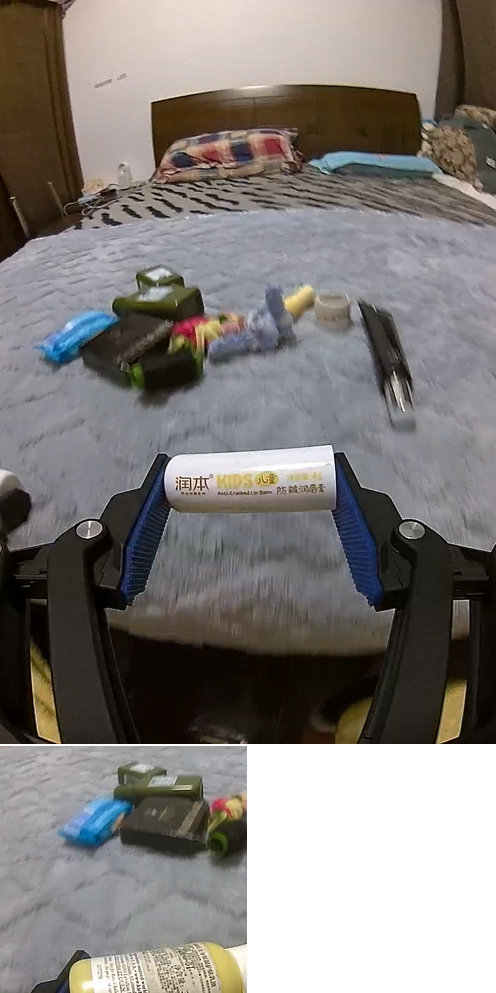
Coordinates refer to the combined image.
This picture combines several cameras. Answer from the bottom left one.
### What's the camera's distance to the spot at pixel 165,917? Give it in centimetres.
20.1 centimetres.

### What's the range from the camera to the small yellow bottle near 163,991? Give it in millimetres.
80 millimetres.

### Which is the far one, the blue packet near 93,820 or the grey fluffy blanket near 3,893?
The blue packet.

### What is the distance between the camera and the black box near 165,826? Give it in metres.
0.258 metres.

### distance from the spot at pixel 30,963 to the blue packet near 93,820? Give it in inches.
6.0 inches.

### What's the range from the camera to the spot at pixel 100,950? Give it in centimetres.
18.9 centimetres.

